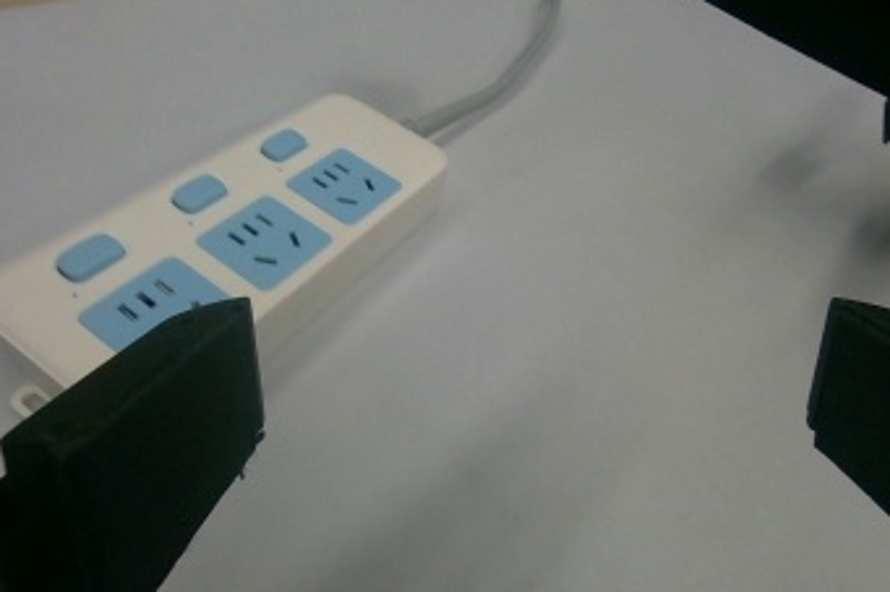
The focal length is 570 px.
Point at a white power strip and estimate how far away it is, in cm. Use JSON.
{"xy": [272, 220], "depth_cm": 20.7}
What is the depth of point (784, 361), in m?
0.261
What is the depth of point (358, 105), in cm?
26.3
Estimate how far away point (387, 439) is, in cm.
19.6
